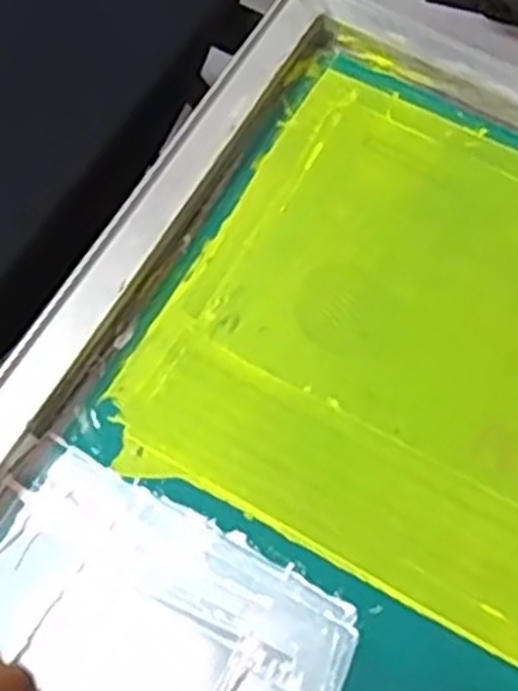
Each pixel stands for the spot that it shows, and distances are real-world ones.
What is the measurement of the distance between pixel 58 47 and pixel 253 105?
0.473 ft

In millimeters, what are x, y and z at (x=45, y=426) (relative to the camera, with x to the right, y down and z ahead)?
(-130, 49, 548)

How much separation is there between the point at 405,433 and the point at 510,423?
0.069 metres

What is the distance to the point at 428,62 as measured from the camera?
0.698m

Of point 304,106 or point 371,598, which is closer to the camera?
point 371,598

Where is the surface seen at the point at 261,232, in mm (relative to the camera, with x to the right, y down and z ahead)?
(1, -79, 633)

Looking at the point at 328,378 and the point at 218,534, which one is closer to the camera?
the point at 218,534

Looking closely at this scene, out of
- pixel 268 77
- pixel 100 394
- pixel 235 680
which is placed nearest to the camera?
pixel 235 680

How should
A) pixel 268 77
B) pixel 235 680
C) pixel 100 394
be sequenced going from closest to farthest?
pixel 235 680 → pixel 100 394 → pixel 268 77

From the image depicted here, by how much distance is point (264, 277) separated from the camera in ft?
2.021

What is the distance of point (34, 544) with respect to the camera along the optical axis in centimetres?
51.4

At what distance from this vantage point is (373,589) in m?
0.531

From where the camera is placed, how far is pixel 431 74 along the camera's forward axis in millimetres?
710

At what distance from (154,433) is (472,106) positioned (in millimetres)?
368

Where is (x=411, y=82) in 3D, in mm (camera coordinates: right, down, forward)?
(119, -206, 716)

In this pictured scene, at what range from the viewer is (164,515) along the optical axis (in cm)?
53.3

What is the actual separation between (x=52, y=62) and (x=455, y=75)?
0.306 m

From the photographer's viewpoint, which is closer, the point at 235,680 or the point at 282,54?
the point at 235,680

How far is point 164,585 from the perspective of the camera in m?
0.516

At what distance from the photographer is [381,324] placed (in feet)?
2.009

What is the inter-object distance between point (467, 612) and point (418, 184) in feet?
0.987

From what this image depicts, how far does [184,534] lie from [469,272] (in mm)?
268

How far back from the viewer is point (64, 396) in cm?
55.0
